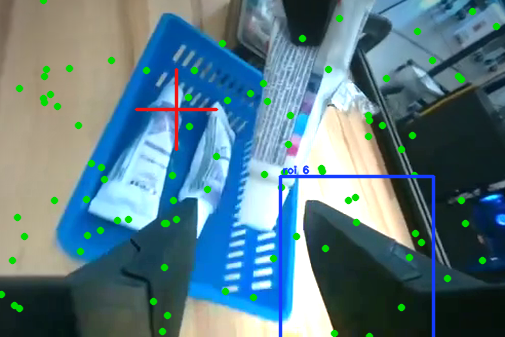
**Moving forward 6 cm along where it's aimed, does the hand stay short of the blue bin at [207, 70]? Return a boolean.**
True

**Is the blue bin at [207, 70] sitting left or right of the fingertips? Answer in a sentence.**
Relative to the end effector, the blue bin at [207, 70] falls on the left.

